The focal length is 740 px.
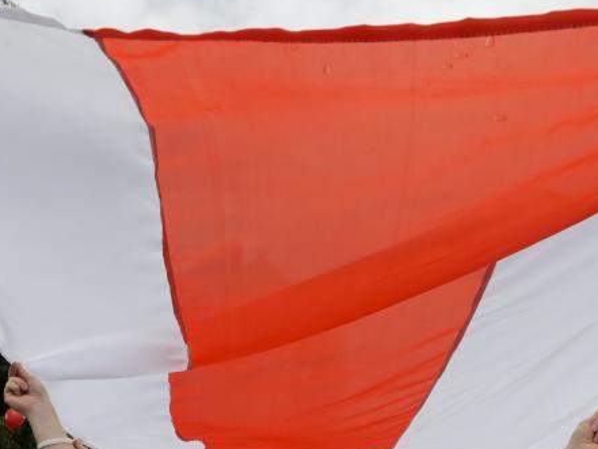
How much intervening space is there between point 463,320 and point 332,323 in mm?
542

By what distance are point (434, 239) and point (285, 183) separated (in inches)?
19.9

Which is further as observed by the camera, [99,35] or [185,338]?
[185,338]

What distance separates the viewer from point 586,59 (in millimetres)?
2027

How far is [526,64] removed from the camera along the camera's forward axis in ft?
6.71

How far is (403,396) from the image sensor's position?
120 inches

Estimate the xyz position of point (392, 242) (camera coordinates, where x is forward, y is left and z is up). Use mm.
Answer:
(2342, -298, -58)

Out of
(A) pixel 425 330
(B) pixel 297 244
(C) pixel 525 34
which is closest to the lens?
(C) pixel 525 34

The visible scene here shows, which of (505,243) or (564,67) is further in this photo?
(505,243)

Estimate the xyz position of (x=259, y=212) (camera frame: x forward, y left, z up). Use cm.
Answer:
(233, 12, 3)

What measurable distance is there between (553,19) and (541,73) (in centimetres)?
15

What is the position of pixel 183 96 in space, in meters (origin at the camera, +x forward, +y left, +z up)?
(2.19, 0.33, 0.36)

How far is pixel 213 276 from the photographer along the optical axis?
2.47m

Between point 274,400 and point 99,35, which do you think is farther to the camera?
point 274,400

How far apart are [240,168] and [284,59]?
0.37 meters

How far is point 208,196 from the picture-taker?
2.34 m

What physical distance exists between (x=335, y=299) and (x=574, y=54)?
3.45 feet

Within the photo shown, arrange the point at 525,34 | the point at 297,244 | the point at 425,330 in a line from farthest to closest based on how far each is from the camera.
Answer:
the point at 425,330 → the point at 297,244 → the point at 525,34

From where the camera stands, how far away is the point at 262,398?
9.78 ft

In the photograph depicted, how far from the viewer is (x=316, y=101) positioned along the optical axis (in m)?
2.15

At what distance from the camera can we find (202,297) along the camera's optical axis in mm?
2506

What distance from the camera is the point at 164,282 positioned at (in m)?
2.51

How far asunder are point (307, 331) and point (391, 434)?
0.86 m
